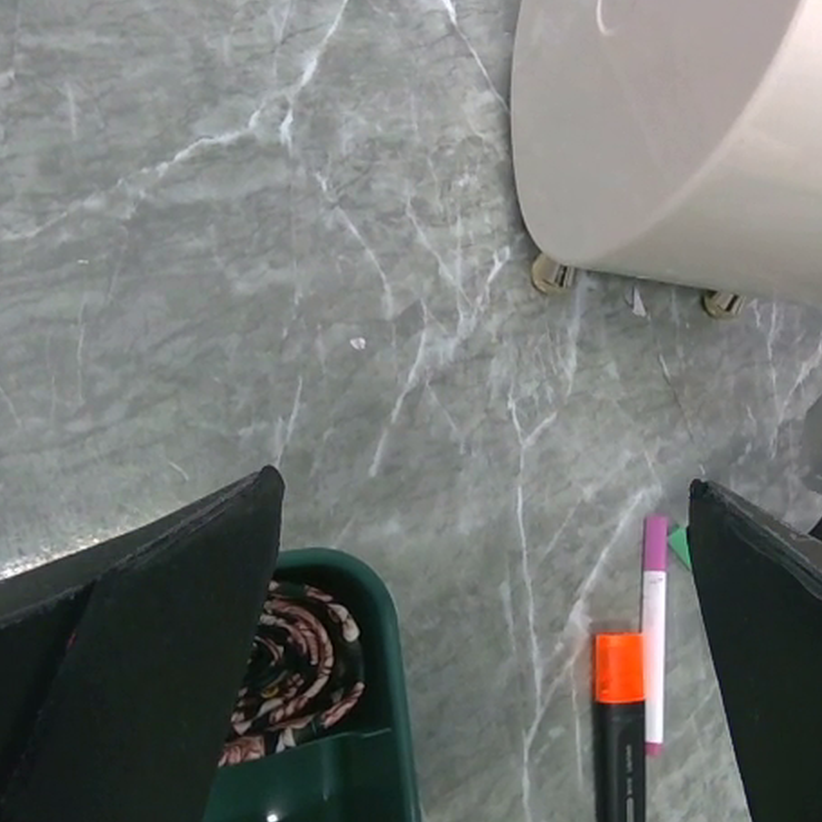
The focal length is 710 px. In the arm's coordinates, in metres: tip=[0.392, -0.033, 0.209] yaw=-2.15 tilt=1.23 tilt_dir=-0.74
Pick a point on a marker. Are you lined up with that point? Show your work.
Marker: at (654, 553)
Where the gripper would land if lowered straight down: (322, 568)
Offset right in the picture: about 0.176 m
Offset up in the picture: about 0.017 m
Picture right, in the arm's axes = (cos(yaw), sin(yaw)) = (cos(-2.15), sin(-2.15)) = (-0.547, -0.837)
Picture up, in the arm's axes = (-sin(yaw), cos(yaw)) = (0.837, -0.547)
Move = offset right * picture right + offset up * picture up = 0.176 * (-0.547, -0.837) + 0.017 * (0.837, -0.547) = (-0.082, -0.157) m
Target = tip + move = (0.392, -0.033) + (-0.082, -0.157) = (0.310, -0.190) m
Distance to move = sqrt((-0.082)^2 + (-0.157)^2) = 0.177 m
Lined up (within 0.02 m)? 0.177 >= 0.02, so no
